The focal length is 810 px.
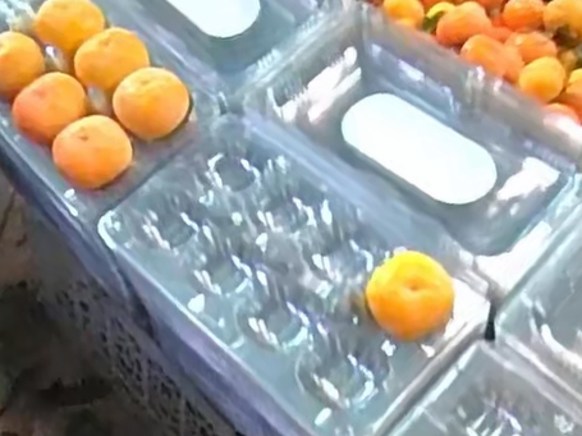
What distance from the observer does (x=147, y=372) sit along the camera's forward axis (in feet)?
2.765

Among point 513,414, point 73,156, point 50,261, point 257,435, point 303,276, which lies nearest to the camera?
point 513,414

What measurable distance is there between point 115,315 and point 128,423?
146mm

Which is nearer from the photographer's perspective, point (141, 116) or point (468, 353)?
point (468, 353)

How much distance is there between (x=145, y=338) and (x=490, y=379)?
419mm

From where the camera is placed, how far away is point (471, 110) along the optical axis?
660 millimetres

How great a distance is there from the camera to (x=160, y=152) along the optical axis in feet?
2.183

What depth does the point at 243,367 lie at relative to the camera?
21.91 inches

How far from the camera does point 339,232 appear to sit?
0.591 meters

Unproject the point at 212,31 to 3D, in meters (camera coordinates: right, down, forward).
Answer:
(-0.072, -0.172, 0.754)

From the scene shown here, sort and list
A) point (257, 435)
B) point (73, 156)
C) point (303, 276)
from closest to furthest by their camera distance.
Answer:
point (303, 276) → point (73, 156) → point (257, 435)

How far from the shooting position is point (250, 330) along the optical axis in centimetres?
56.1

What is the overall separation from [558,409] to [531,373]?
2.6 cm

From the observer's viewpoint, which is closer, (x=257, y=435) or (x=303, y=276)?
(x=303, y=276)

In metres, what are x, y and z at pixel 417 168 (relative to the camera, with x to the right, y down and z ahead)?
(0.106, -0.042, 0.685)

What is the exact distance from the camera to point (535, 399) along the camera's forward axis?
1.587ft

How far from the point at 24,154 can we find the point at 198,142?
0.483 feet

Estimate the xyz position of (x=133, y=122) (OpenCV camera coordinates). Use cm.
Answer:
(-12.6, -7.7, 65.3)

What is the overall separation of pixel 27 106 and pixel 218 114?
6.10 inches

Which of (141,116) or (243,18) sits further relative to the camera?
(243,18)

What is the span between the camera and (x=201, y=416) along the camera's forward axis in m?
0.774

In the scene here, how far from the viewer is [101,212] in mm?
643

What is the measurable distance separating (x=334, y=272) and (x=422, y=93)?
179 millimetres
